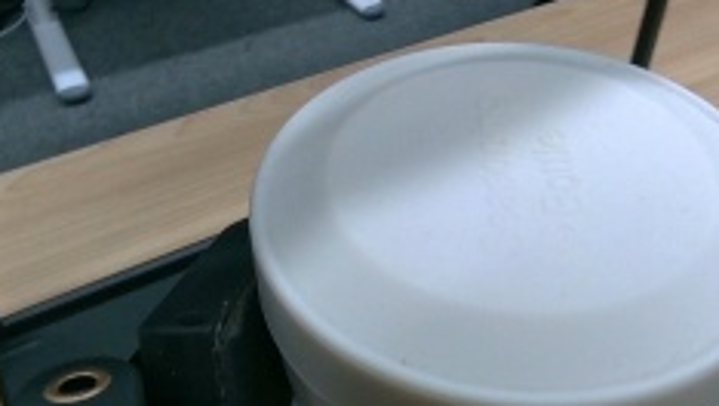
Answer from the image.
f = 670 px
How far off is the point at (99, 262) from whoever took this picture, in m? 0.31 meters
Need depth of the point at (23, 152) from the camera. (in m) 1.44 meters
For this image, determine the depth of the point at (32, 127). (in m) 1.50 meters
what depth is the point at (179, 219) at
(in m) 0.33 meters
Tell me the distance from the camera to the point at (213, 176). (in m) 0.36 meters
